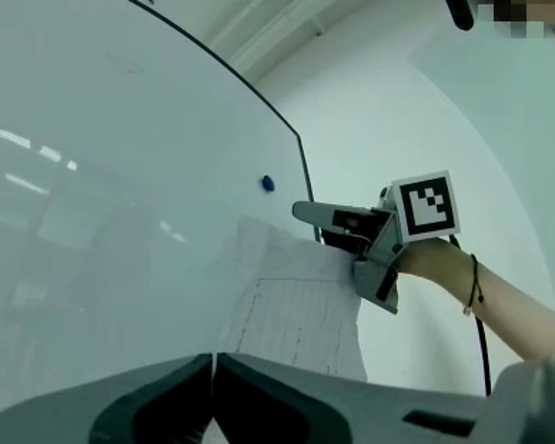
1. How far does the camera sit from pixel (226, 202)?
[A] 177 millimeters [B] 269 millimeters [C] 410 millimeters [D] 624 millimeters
[B] 269 millimeters
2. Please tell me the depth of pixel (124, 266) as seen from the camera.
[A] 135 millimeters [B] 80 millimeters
[A] 135 millimeters
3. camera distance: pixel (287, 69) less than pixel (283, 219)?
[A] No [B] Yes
[A] No
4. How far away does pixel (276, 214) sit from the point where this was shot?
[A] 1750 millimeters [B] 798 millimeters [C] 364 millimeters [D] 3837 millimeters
[C] 364 millimeters
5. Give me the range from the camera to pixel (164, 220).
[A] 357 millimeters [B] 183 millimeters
[B] 183 millimeters
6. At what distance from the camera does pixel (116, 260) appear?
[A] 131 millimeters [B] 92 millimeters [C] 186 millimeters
[A] 131 millimeters
